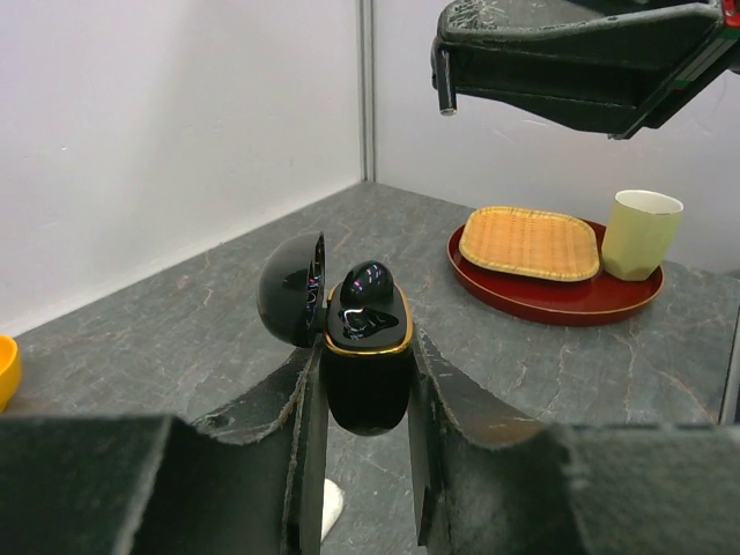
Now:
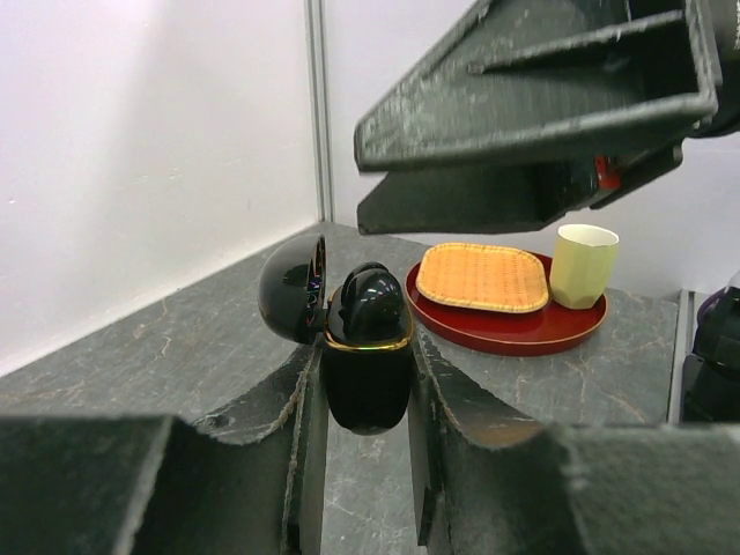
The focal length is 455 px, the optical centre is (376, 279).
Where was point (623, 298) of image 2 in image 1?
[681, 272]
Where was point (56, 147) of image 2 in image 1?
[104, 95]
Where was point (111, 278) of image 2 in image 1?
[157, 228]
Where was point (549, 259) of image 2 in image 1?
[603, 227]
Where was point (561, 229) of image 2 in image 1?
[618, 195]
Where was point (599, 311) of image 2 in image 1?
[654, 284]
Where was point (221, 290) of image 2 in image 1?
[262, 246]
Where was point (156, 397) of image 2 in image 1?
[198, 345]
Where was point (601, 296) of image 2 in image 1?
[658, 268]
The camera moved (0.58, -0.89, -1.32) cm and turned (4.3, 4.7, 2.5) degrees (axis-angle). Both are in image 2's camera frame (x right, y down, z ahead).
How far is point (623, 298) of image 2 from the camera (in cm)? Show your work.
In image 1: (681, 272)
Lens distortion: small
Corrected for the turn = (681, 272) rotated by (-4.3, -4.7, -2.5) degrees = (630, 294)
Parallax in x = 630 − 623 = 7 px, too small to triangulate
Depth ≈ 71.5 cm
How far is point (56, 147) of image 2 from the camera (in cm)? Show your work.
In image 1: (104, 95)
Lens distortion: small
Corrected for the turn = (104, 95) rotated by (-4.3, -4.7, -2.5) degrees = (52, 138)
Parallax in y = 138 − 147 = -9 px, too small to triangulate
Depth ≈ 58.3 cm
